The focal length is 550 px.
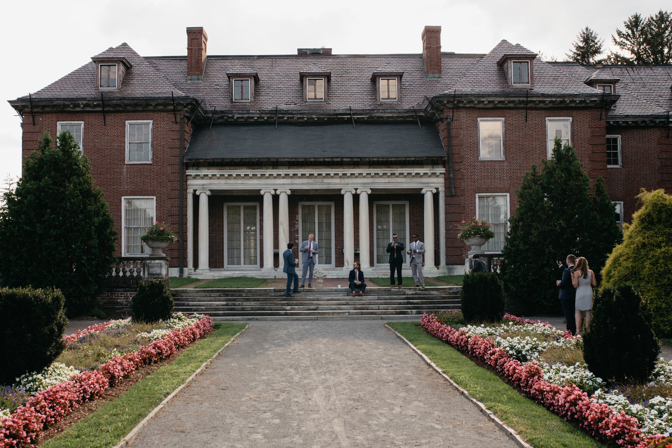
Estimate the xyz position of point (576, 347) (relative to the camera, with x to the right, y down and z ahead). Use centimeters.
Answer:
(408, 209, 933)

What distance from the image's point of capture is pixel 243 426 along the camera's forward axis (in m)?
6.31

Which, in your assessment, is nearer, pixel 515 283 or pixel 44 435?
pixel 44 435

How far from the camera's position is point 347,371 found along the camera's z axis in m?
9.09

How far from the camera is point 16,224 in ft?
53.4

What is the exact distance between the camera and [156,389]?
7.81 m

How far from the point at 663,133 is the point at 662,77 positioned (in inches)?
214

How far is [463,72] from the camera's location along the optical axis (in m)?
29.1

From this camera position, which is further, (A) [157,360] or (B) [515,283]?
(B) [515,283]

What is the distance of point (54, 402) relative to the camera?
255 inches

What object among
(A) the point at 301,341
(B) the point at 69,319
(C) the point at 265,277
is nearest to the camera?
(A) the point at 301,341

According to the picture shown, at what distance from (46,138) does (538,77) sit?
67.9ft

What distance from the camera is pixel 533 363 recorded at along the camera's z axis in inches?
321

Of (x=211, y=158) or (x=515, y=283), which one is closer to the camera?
(x=515, y=283)

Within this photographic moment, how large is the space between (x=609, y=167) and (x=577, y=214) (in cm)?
1145

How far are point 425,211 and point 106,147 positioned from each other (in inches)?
565

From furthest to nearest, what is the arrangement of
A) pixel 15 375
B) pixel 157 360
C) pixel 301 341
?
pixel 301 341, pixel 157 360, pixel 15 375

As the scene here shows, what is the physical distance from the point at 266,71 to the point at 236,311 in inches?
649

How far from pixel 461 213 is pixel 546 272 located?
25.8ft

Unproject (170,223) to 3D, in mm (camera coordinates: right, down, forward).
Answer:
(-7134, -14, 23557)

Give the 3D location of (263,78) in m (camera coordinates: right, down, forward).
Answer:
(-3.79, -7.57, 28.66)

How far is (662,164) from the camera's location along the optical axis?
2687cm

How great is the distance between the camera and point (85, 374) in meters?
7.57
